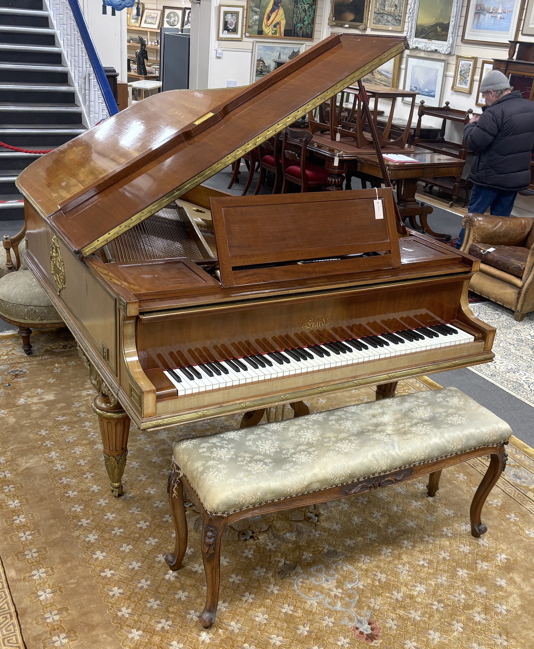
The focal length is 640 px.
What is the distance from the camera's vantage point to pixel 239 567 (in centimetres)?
272

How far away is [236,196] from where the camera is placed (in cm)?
241

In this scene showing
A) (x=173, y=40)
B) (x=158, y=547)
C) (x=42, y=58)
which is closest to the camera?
(x=158, y=547)

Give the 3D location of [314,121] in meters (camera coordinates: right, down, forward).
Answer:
(0.60, -2.56, 8.09)

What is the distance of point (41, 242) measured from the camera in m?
3.47

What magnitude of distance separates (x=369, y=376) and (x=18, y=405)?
2.08 metres

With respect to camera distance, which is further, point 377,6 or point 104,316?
point 377,6

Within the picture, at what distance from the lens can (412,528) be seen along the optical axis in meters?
3.03

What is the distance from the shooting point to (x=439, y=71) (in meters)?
9.19

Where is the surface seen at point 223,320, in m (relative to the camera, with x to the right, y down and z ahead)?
(-0.17, -0.02, 2.54)

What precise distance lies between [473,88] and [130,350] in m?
7.83

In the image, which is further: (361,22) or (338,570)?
(361,22)

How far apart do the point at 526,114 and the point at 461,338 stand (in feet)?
13.7

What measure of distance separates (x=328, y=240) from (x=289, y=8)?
385 inches

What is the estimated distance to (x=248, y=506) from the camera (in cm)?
225

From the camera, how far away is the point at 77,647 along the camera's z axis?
89.9 inches

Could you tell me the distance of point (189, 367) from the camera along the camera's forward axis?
100.0 inches

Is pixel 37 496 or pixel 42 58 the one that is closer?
pixel 37 496

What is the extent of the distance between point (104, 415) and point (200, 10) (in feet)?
31.9

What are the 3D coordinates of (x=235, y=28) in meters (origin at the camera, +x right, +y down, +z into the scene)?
(-0.52, -4.90, 10.66)

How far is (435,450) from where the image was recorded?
2.61m

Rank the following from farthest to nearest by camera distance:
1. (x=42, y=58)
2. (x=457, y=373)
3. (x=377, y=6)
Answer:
(x=377, y=6) → (x=42, y=58) → (x=457, y=373)

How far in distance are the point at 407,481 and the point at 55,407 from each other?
2010 millimetres
